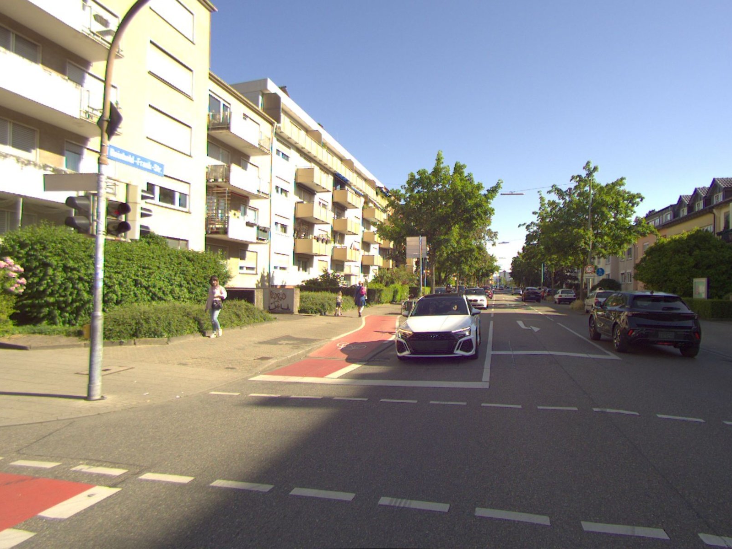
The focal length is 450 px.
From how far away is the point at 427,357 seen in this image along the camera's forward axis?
378 inches

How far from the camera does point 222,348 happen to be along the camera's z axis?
1051cm

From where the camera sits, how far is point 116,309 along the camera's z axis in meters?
11.7

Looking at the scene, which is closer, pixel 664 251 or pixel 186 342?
pixel 186 342

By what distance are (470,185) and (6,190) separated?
2416 cm

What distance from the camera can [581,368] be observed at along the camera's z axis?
8.16m

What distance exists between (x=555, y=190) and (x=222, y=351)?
32222 millimetres

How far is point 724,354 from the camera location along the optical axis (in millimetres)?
10567

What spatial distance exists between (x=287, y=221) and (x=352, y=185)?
1140 cm

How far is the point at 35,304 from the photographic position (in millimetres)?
11984

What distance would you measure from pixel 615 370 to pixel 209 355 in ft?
26.3

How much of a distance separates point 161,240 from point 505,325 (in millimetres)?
13569

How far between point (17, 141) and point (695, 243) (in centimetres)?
3389

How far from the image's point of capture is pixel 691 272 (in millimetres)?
26428

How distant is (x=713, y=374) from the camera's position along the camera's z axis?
26.3 ft

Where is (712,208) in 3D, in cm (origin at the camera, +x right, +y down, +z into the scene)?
(2798, -510, 3542)

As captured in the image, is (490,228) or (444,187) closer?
(444,187)

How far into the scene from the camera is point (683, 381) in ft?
23.9

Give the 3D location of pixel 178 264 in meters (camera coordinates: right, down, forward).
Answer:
(-6.47, -0.32, 15.82)

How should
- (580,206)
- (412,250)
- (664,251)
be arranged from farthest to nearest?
(580,206) → (664,251) → (412,250)

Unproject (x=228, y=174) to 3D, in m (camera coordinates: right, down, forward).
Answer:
(-7.37, -5.16, 24.62)

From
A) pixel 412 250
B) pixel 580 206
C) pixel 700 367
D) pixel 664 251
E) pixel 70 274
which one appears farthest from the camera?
pixel 580 206

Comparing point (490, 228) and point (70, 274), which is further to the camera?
point (490, 228)
